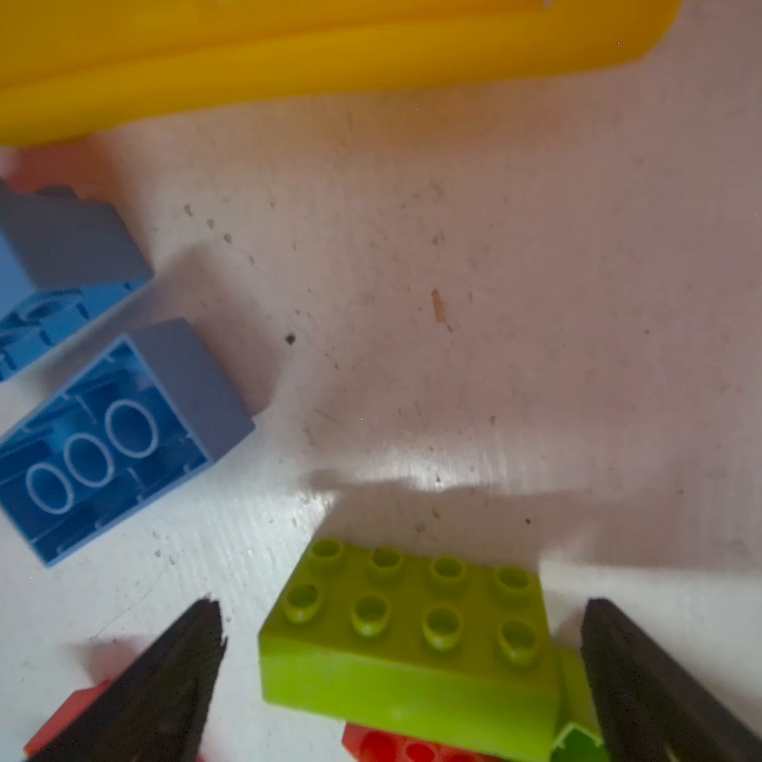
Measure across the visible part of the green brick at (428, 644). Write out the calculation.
Physical size ≈ 6.6 cm
Edge pixels: (274, 608), (561, 675)
Apparent size = √((561 − 274)² + (675 − 608)²) = 295 px
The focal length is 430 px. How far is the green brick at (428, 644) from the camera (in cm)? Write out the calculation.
Depth = focal length × physical size / apparent size = 430 × 6.6 / 295 = 9.6 cm
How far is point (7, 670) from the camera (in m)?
0.168
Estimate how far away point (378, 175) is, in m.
0.093
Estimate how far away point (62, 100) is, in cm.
6.6
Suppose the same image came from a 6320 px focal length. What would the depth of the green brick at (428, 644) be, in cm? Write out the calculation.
Depth = focal length × physical size / apparent size = 6320 × 6.6 / 295 = 141.4 cm
